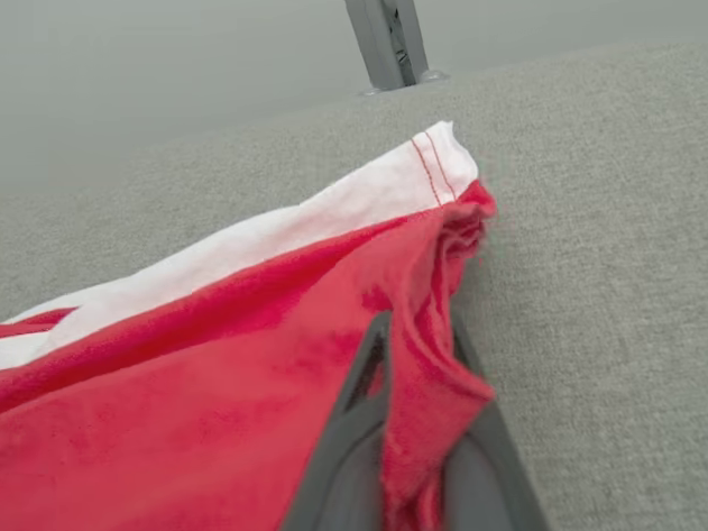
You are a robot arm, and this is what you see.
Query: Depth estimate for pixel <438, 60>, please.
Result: ~60.4 centimetres
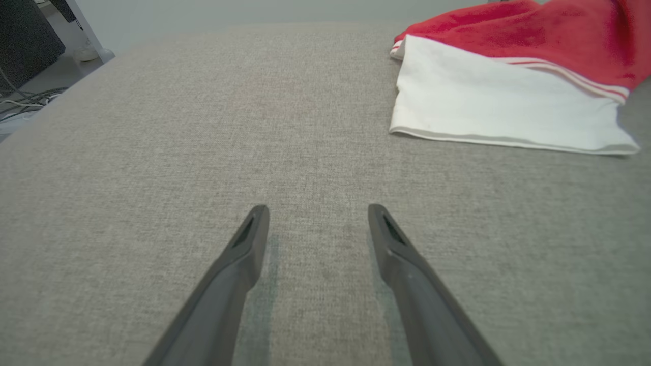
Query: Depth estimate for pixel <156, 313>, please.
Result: ~9.8 centimetres
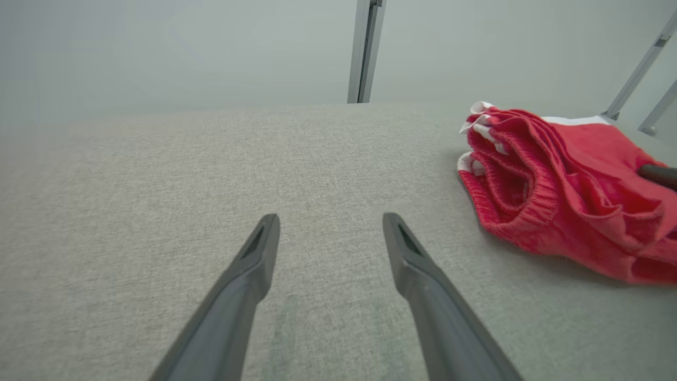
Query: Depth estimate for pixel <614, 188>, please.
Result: ~15.6 centimetres
